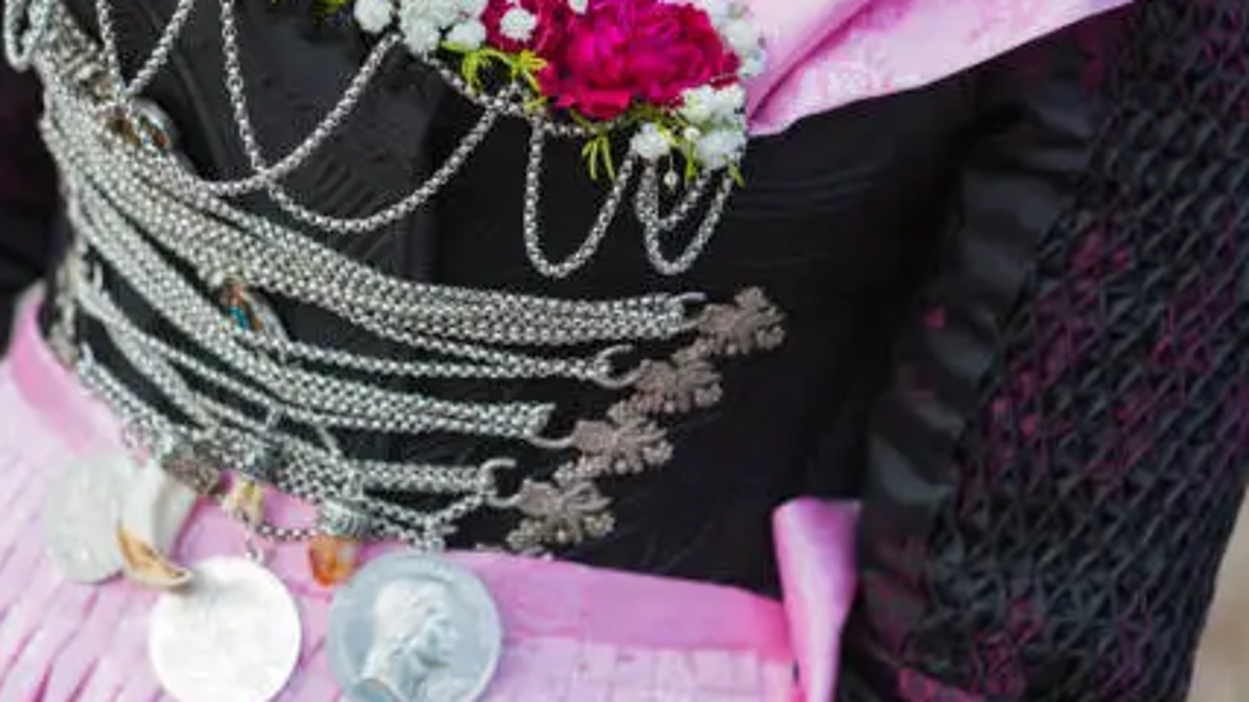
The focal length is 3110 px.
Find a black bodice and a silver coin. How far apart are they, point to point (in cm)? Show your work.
Black bodice: pixel (469, 232), depth ≈ 99.9 cm
Silver coin: pixel (413, 639), depth ≈ 102.1 cm
Gap in the image plane ≈ 13.4 cm
Depth gap = 102.1 − 99.9 = 2.2 cm
Total distance = √(gap in the image plane² + depth gap²) = √(13.4² + 2.2²) = 13.6 cm
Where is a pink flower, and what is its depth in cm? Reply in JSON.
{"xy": [633, 51], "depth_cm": 94.3}
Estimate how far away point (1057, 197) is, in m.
0.989
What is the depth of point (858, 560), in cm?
105.4
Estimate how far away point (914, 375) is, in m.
1.030
